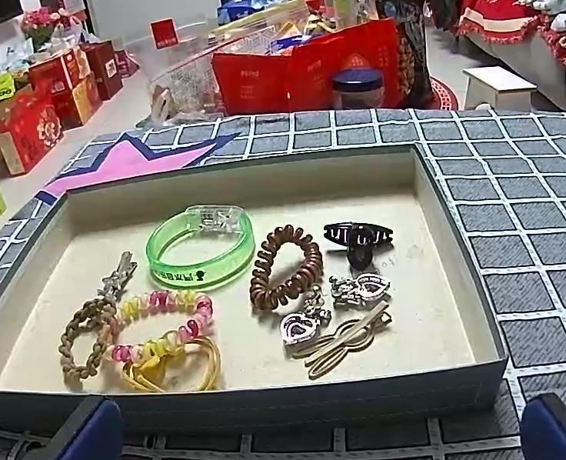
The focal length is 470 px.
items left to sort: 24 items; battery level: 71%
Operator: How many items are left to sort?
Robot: There are 24 items left to sort.
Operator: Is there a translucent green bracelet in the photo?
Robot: Yes, there is.
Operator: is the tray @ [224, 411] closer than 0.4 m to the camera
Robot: yes
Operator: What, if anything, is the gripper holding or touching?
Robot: The gripper is not holding anything.
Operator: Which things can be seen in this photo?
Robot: In view are a shallow box holding a green band, hair ties, hair clips and silvery heart-shaped trinkets, a checked cloth, red bags and boxes, a dark-lidded jar and a small white stool.
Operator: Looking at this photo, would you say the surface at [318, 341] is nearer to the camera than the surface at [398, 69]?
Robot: yes
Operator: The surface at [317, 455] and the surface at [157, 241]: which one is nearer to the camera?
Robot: the surface at [317, 455]
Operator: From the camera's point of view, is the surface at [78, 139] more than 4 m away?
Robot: no
